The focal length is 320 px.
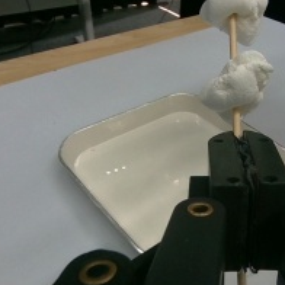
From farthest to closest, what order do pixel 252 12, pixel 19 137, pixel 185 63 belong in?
1. pixel 185 63
2. pixel 19 137
3. pixel 252 12

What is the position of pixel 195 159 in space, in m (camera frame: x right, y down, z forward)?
(0.046, 0.014, 0.271)

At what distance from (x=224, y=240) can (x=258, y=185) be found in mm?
20

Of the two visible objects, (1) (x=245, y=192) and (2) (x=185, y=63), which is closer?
(1) (x=245, y=192)

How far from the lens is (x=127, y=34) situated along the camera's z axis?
1.714ft

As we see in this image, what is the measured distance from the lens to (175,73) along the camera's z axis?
39.4 centimetres

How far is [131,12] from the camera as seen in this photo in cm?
240.8

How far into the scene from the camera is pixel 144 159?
0.897 ft

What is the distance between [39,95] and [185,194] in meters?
0.20

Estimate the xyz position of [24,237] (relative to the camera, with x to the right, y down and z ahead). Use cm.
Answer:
(-7.5, 6.2, 22.3)

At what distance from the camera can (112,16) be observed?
2322 mm

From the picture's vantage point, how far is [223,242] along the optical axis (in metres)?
0.06

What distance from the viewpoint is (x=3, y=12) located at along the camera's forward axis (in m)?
1.63

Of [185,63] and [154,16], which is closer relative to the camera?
[185,63]

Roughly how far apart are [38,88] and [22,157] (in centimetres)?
11.2

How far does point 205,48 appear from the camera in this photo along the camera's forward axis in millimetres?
449

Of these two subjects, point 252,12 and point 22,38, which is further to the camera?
point 22,38

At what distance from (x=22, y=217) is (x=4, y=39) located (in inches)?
76.65

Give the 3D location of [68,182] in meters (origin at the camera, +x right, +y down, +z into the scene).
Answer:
(-0.055, 0.031, 0.259)

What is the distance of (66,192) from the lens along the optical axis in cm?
25.2

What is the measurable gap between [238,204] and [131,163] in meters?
0.20

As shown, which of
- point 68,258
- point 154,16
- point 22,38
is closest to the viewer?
point 68,258

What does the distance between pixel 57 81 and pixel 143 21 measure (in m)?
2.08
